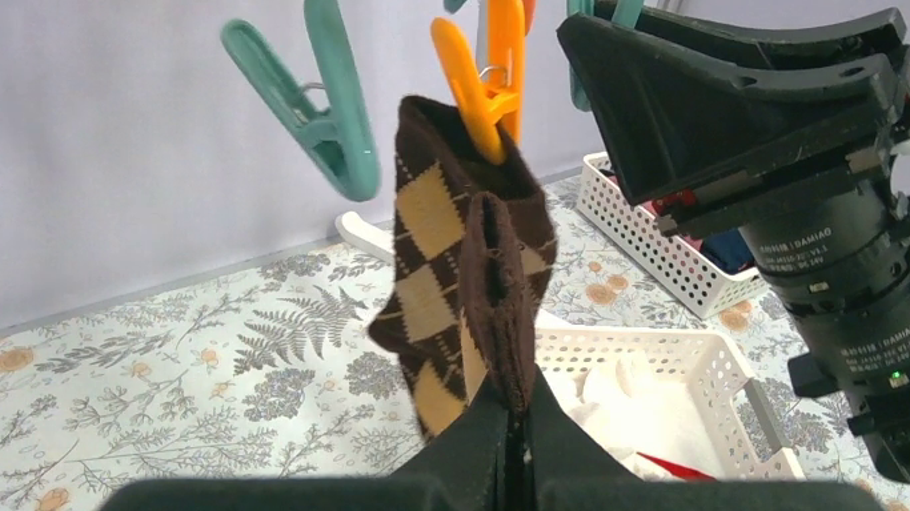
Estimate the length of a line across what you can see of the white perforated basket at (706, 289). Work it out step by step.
Physical size ~ 28.5 cm
Edges: (581, 180), (738, 301)
Apparent size = sqrt((738 - 581)**2 + (301 - 180)**2) = 198 px
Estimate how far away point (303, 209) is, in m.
0.691
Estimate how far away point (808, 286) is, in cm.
23.6
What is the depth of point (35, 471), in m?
0.451
